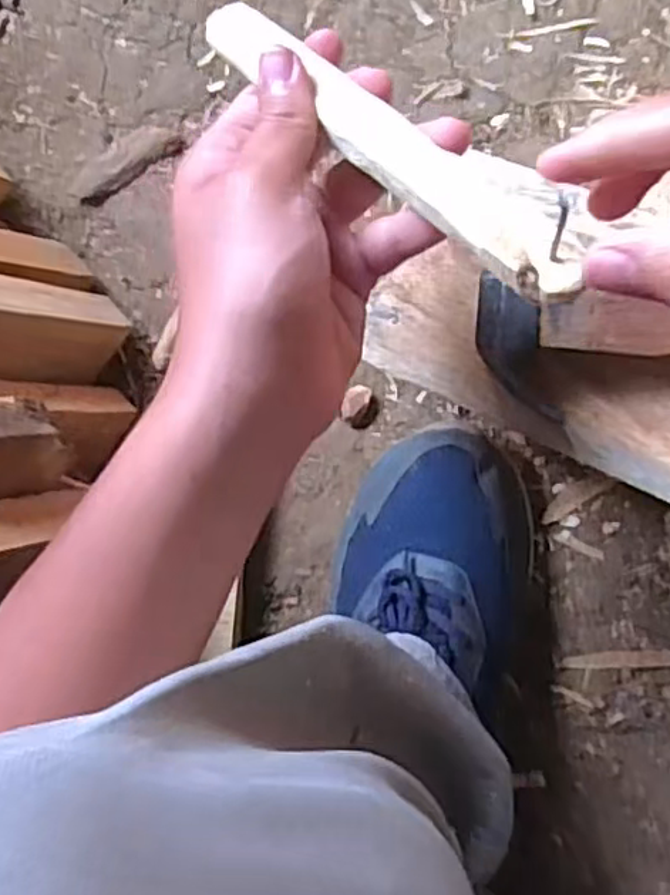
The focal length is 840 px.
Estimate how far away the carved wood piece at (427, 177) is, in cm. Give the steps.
Endpoints: (206, 40), (586, 250)
Real size: about 14.6 cm
Size in the image = sqrt((586 - 206)^2 + (250 - 40)^2) = 434 px
Distance from the camera = focal length * real size / size in the image = 840 * 14.6 / 434 = 28.3 cm
